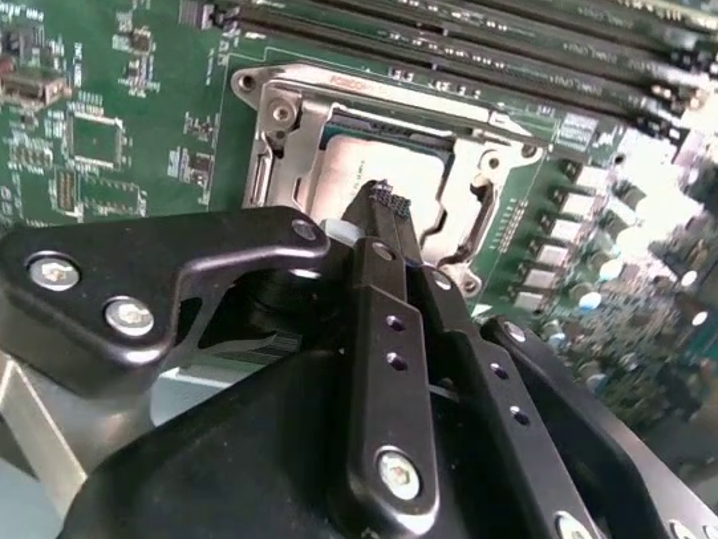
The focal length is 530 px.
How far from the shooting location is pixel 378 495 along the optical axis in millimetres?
62

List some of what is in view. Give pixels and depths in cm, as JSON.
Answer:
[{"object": "cpu", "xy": [347, 169], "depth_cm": 16.6}]

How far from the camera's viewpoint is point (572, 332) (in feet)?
0.712

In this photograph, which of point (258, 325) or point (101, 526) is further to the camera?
point (258, 325)

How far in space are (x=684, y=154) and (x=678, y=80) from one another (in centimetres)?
3.2

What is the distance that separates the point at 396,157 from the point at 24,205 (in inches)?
5.07

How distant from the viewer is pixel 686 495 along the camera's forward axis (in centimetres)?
9.5

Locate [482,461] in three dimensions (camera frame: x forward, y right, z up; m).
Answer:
(0.083, 0.019, -0.029)

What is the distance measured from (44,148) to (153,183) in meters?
0.036

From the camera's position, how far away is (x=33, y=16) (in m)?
0.144

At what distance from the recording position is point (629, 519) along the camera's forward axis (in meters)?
0.090

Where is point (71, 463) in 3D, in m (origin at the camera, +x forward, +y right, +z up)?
(0.064, -0.036, -0.024)

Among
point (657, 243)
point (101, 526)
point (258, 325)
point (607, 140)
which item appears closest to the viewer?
point (101, 526)

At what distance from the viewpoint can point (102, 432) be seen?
0.068 meters

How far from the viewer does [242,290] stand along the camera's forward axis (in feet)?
0.367

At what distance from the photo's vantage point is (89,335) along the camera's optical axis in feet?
0.216

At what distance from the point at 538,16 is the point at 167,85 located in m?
0.112

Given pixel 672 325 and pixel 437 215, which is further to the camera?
pixel 672 325
